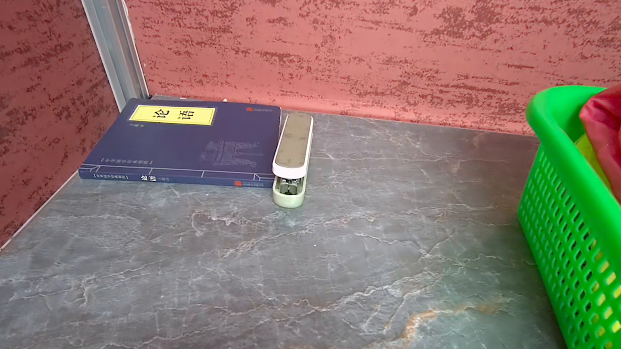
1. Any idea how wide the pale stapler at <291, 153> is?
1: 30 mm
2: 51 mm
1
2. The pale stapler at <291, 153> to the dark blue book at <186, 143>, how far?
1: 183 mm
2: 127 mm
2
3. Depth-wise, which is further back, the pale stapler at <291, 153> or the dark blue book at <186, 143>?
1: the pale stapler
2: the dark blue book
2
